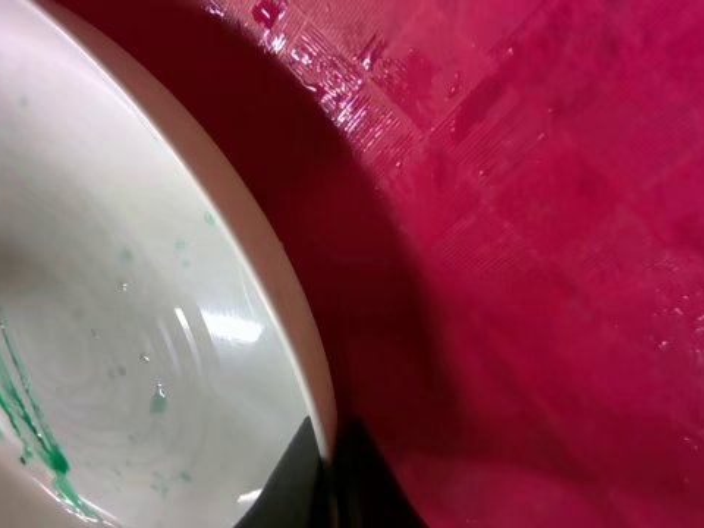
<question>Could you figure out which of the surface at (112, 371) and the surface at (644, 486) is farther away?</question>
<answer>Farther: the surface at (112, 371)</answer>
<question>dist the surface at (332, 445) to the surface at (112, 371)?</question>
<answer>Looks like 0.069 m.</answer>
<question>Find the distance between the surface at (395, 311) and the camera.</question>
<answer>0.086 m or so.</answer>
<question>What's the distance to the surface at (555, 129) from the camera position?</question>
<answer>Roughly 0.066 m from the viewpoint.</answer>
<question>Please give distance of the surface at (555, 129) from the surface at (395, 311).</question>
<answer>0.039 m</answer>
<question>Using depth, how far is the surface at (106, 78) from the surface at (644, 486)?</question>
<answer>0.117 m</answer>
